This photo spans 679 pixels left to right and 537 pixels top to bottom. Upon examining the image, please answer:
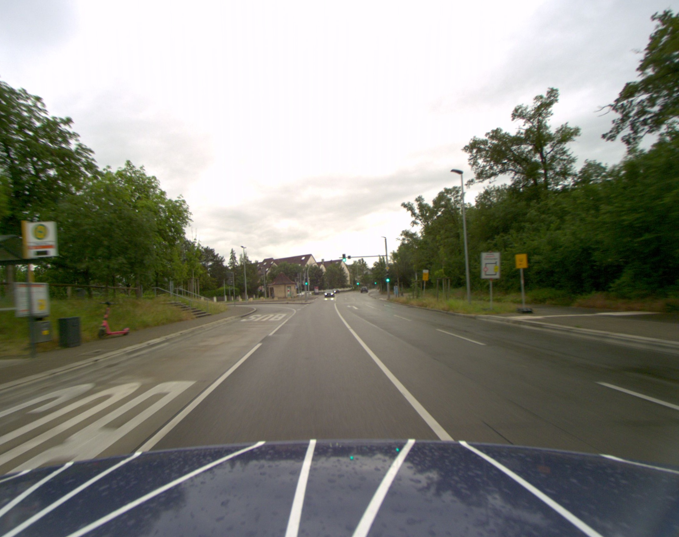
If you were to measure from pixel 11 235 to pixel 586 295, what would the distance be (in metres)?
30.0

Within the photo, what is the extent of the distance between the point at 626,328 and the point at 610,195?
8070mm

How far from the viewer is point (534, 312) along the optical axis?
46.8 feet

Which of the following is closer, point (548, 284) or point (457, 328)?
point (457, 328)

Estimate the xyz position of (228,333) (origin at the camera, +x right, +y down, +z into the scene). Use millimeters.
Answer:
(-4700, 2707, 11574)

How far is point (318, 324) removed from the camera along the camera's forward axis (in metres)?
13.8

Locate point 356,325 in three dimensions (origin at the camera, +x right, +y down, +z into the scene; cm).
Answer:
(69, 260, 1299)

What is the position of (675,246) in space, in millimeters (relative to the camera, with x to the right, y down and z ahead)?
(14335, -849, 14107)

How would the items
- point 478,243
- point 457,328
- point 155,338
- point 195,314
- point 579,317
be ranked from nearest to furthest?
1. point 155,338
2. point 457,328
3. point 579,317
4. point 195,314
5. point 478,243

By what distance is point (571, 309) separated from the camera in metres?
15.6

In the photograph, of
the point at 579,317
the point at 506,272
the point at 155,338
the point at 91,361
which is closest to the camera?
the point at 91,361

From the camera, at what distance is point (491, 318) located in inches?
512

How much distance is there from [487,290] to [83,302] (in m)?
28.6

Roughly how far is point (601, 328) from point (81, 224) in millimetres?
18870

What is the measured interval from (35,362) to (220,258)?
75232 millimetres

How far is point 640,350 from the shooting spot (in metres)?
7.11

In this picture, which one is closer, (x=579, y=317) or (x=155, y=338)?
(x=155, y=338)

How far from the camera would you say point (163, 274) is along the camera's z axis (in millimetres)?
29747

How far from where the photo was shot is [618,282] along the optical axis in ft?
50.6

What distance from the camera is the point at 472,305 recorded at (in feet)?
57.2

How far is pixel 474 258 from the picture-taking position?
3102cm

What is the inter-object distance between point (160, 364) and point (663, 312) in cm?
1725

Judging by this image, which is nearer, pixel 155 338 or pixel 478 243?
pixel 155 338
